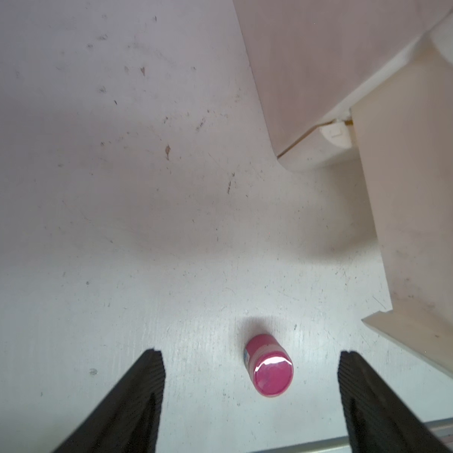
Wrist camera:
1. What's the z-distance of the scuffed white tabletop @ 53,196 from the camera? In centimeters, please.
Roughly 18.4 cm.
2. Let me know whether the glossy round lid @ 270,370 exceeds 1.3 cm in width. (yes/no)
Yes.
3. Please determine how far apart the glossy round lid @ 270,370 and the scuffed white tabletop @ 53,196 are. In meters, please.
About 0.201 m, straight-line.
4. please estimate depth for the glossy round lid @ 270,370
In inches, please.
I'd say 7.6 in.
